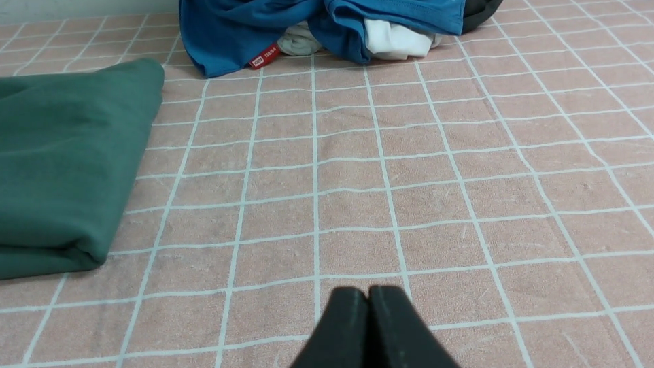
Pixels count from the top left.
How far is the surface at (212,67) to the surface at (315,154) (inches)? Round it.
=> about 7 in
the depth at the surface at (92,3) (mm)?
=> about 743 mm
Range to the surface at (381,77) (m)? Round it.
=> about 0.54 m
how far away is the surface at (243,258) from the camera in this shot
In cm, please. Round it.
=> about 36 cm
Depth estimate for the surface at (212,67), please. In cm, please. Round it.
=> about 57 cm
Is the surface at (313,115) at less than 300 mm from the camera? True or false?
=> false
